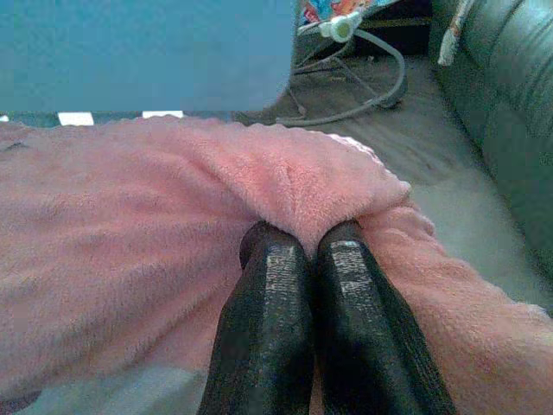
> Could you work out the distance between the spot at pixel x=288, y=309 and the plush near x=130, y=225? Report lengths in cm.
6.3 centimeters
> Which is farther out, the spot at pixel x=83, y=191 or the spot at pixel x=100, y=334?
Looks like the spot at pixel x=83, y=191.
> Which is farther out, the plush near x=130, y=225 or the spot at pixel x=301, y=229?
The farther one is the plush near x=130, y=225.
